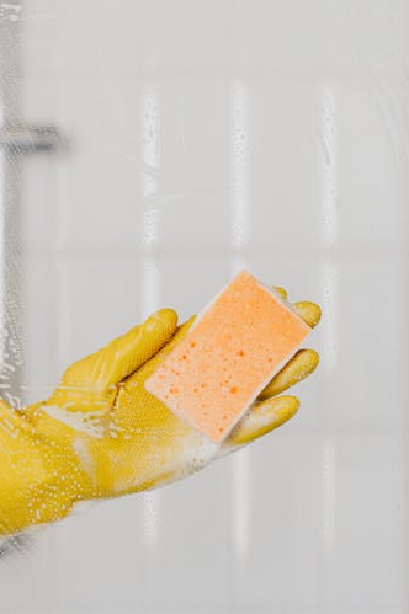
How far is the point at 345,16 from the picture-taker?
2.92 ft

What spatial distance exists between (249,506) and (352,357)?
0.43 feet

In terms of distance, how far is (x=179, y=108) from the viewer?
89 cm

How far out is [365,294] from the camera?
0.89 m

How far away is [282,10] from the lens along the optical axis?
0.89 m

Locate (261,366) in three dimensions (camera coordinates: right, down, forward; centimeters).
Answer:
(4, 4, 88)

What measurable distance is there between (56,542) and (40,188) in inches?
9.8

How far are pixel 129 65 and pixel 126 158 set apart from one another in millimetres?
65

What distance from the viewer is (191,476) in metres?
0.89

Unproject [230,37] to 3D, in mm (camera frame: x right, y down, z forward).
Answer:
(19, -191, 892)

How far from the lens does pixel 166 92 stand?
2.93 ft

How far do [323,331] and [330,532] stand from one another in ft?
0.47

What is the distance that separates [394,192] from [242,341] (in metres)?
0.15

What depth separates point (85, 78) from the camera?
89 cm

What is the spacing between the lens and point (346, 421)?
886 millimetres

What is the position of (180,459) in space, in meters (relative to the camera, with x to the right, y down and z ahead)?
(-0.02, 0.11, 0.88)

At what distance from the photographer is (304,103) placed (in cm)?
89

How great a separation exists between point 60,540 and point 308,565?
0.18m
